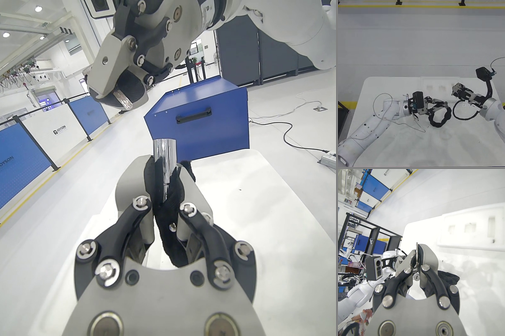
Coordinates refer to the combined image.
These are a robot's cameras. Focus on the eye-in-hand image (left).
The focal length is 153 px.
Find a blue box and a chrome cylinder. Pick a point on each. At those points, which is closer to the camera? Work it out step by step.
Blue box: pixel (200, 124), depth ≈ 61.7 cm
Chrome cylinder: pixel (164, 155), depth ≈ 12.4 cm
Comparison: 12.4 < 61.7
Answer: chrome cylinder
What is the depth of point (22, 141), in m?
2.580
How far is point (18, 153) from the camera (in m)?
2.501
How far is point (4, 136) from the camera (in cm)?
233.0
